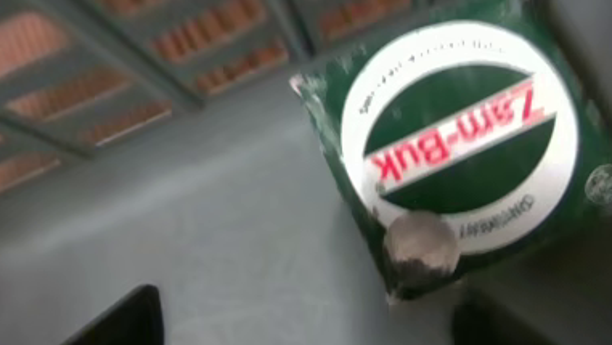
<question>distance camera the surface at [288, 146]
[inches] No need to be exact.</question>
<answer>roughly 6 inches</answer>
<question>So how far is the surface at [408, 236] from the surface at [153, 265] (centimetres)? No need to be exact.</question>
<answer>roughly 8 centimetres</answer>
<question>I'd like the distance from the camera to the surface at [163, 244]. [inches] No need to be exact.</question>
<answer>roughly 6 inches</answer>
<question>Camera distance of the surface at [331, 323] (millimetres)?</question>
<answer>roughly 151 millimetres</answer>
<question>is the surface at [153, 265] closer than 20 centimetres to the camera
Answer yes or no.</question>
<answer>yes</answer>
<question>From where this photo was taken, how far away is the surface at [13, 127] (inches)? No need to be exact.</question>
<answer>roughly 5 inches</answer>
